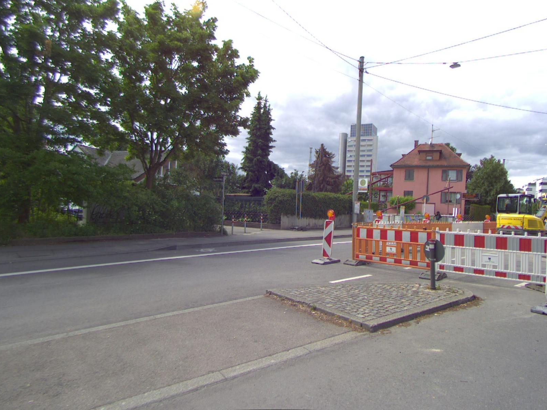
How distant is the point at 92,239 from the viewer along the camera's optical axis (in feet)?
39.0

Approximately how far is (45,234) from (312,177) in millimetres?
19151

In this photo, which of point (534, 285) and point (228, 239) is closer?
point (534, 285)

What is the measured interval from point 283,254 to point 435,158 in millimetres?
42027

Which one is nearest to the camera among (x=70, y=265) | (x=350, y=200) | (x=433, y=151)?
(x=70, y=265)

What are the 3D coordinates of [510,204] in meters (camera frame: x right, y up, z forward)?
(11.14, 0.02, 15.65)

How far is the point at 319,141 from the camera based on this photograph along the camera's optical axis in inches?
1036

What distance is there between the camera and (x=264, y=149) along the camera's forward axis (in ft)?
84.9

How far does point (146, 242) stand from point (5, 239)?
3.97 m

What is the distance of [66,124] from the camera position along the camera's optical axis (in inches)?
425

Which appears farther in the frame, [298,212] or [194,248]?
[298,212]

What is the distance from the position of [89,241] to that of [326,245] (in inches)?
308

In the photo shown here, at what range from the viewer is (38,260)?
8.51 meters

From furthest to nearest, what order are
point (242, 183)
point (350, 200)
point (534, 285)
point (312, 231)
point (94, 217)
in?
1. point (242, 183)
2. point (350, 200)
3. point (312, 231)
4. point (94, 217)
5. point (534, 285)

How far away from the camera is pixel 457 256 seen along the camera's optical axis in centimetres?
1092

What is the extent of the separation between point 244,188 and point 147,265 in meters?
18.1

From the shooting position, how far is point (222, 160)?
26.9 meters

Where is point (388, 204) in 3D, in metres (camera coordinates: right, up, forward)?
(14.05, 0.07, 40.85)

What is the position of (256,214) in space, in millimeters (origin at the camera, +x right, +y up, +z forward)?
(-1124, -612, 22358)

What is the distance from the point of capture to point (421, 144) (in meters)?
49.6

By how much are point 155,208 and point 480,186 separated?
5804 cm

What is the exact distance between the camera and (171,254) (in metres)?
9.96

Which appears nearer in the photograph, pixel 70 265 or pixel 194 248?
pixel 70 265
